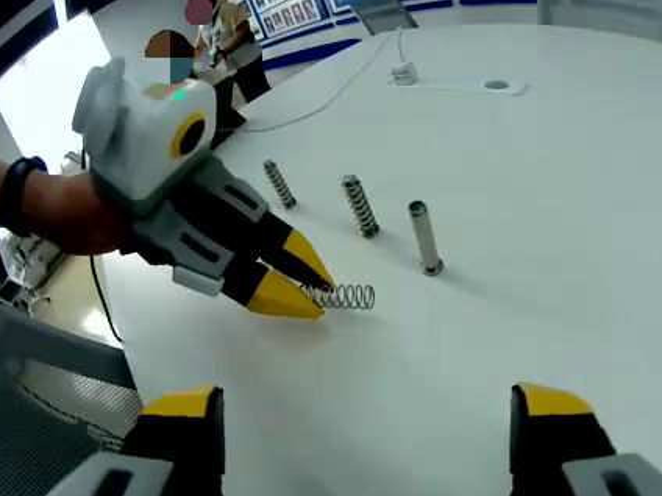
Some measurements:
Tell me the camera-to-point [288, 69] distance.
approx. 133 in
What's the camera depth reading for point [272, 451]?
approx. 7 in
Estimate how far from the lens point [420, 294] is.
approx. 9 in
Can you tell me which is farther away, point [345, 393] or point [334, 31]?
point [334, 31]
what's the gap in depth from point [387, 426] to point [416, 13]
approx. 69 in
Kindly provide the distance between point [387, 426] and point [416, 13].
approx. 102 in
